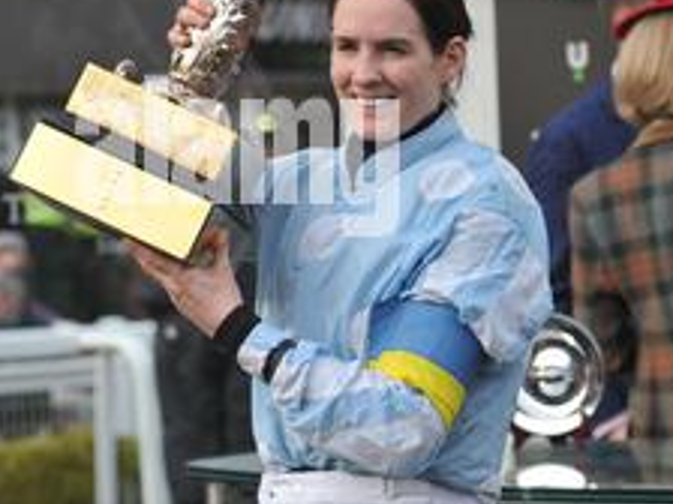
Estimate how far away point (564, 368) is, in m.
4.340
